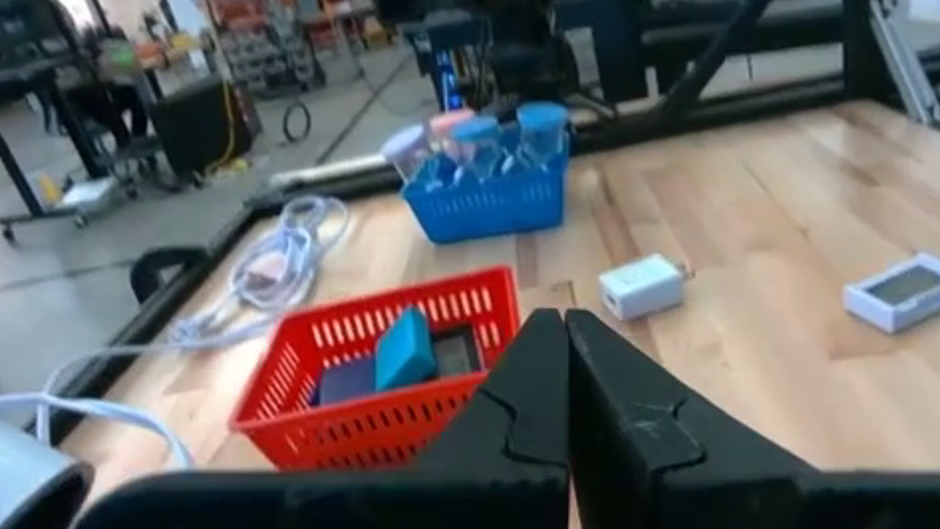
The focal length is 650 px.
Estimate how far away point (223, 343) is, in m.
0.516
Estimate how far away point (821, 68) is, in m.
0.794
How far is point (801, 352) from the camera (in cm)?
36.3
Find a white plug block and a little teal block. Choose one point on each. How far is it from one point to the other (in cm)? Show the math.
White plug block: at (644, 283), depth ≈ 42.5 cm
Little teal block: at (406, 349), depth ≈ 36.5 cm
Gap across the image ≈ 15.1 cm
Depth gap = 42.5 − 36.5 = 6.0 cm
Straight-line distance = √(gap across the image² + depth gap²) = √(15.1² + 6.0²) = 16.2 cm
